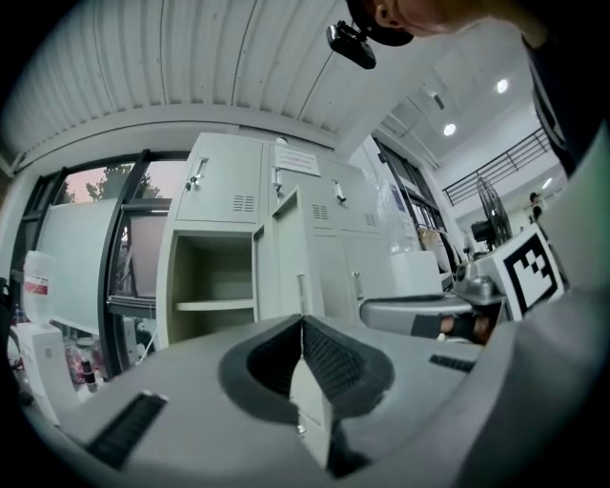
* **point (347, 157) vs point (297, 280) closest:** point (297, 280)
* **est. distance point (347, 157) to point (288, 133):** 0.78 meters
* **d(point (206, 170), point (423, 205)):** 4.60 meters
